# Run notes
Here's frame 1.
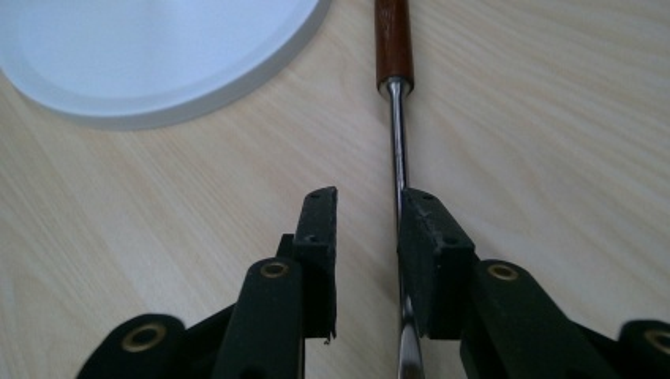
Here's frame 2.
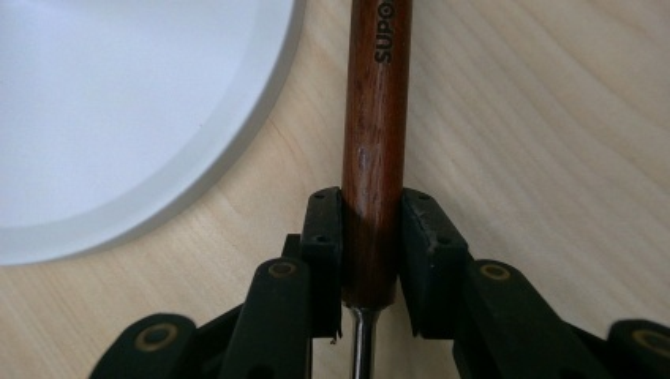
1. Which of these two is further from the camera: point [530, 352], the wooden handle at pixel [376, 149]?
The wooden handle at pixel [376, 149]
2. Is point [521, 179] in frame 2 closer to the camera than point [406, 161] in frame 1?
Yes
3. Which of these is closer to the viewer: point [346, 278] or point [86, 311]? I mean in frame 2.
Point [346, 278]
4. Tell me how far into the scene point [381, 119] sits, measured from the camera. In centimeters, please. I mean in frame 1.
~16.7 cm
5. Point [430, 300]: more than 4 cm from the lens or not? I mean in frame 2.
Yes
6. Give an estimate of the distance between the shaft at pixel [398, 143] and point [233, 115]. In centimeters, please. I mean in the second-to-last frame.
~8.8 cm
